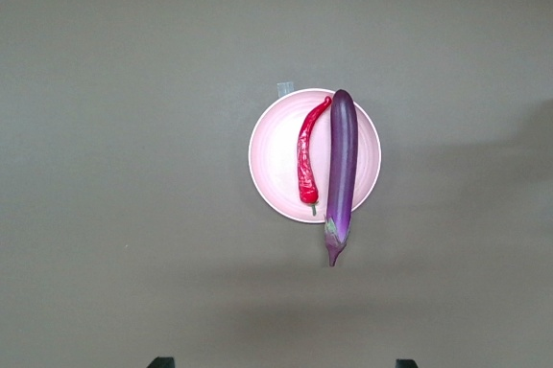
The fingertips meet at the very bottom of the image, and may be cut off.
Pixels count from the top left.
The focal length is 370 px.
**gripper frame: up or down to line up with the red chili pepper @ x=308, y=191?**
up

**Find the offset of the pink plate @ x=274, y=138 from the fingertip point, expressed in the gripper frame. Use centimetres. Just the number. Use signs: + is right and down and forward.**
-4.5, -15.9, 41.0

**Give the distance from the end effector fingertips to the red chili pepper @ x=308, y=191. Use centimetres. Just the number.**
40.7

